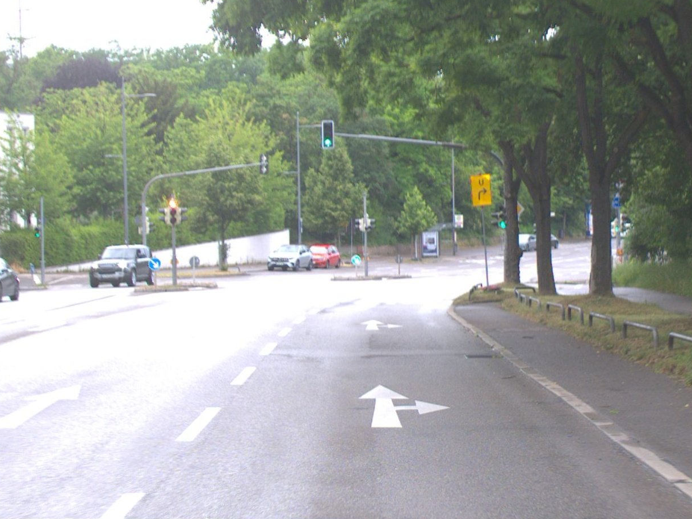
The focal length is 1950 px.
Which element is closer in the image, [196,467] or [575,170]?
[196,467]

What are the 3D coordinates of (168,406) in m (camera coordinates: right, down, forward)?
(-1.77, 1.46, 19.47)

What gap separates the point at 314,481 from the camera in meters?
13.2

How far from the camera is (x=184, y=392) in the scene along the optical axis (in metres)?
21.3

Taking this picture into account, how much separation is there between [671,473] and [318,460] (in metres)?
2.71

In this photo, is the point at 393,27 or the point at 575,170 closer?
the point at 393,27

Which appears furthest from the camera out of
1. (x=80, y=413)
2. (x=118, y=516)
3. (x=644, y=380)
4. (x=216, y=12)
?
(x=216, y=12)

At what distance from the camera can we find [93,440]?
16.0m

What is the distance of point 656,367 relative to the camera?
23.4 meters

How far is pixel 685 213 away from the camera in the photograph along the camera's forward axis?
5904 cm

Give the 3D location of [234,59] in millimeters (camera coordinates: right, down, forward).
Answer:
(-1721, -3057, 30035)

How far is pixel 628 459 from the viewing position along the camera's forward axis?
14.7 metres

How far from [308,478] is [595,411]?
18.7 feet

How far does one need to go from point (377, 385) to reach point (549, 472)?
8860 millimetres

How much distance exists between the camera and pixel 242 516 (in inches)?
445

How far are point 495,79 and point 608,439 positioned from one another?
24272 millimetres

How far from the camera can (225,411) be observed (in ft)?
61.2

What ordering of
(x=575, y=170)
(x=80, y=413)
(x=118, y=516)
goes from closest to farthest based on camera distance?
(x=118, y=516)
(x=80, y=413)
(x=575, y=170)

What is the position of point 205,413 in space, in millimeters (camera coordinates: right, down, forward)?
(-1342, 1462, 18660)

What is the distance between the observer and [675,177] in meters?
69.0

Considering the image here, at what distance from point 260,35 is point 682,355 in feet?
22.4

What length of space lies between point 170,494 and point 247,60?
724 inches

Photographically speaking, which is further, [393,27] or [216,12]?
[393,27]
